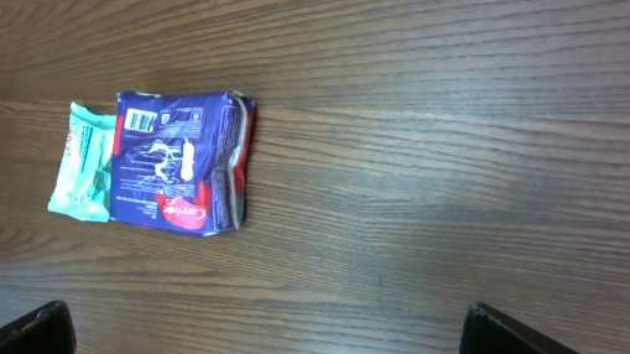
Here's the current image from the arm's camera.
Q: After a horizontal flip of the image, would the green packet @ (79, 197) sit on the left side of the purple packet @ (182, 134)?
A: no
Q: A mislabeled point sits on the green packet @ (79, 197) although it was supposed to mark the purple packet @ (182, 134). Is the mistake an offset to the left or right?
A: left
